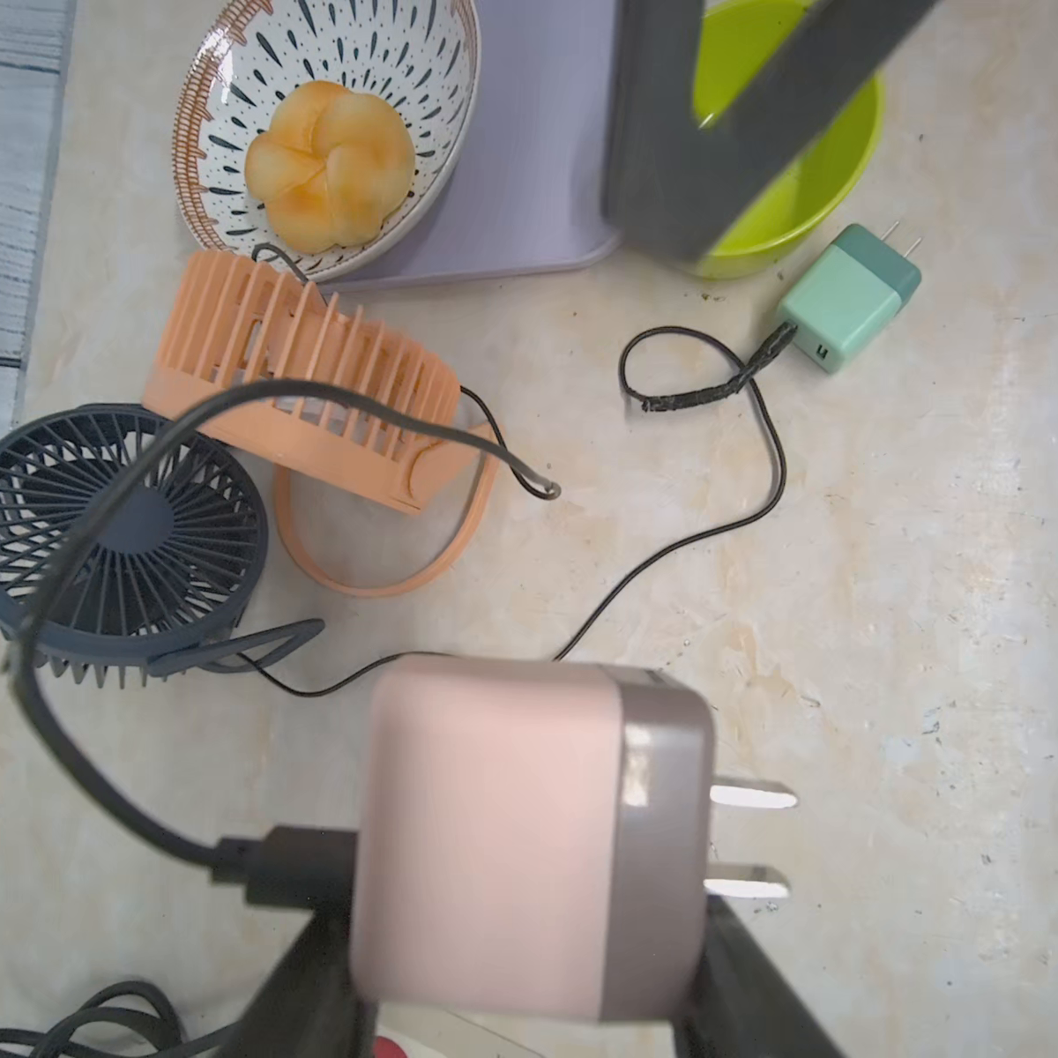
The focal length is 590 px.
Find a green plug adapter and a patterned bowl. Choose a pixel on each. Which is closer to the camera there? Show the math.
Green plug adapter: at (847, 297), depth ≈ 26.5 cm
Patterned bowl: at (442, 55), depth ≈ 33.6 cm
Compare the depths: 26.5 < 33.6
Closer to the camera: green plug adapter
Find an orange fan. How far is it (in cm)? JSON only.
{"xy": [256, 428], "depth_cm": 21.1}
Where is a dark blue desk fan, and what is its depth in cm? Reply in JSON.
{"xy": [115, 531], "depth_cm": 27.7}
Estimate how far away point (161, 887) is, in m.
0.362
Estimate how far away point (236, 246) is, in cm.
35.5
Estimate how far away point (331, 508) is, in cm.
35.2
